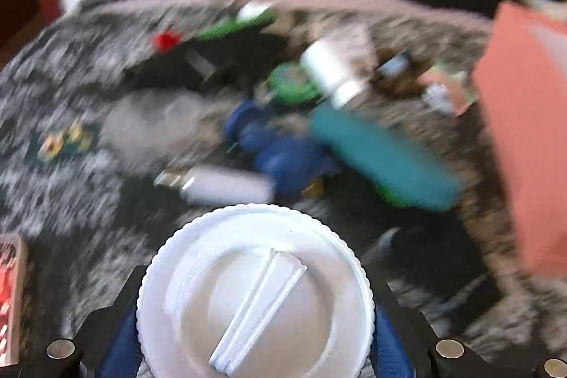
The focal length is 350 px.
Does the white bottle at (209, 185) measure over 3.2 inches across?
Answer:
Nope
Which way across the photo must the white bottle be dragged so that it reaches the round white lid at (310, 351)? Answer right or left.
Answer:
right
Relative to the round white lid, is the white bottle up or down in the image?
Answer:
up
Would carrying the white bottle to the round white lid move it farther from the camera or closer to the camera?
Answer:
closer
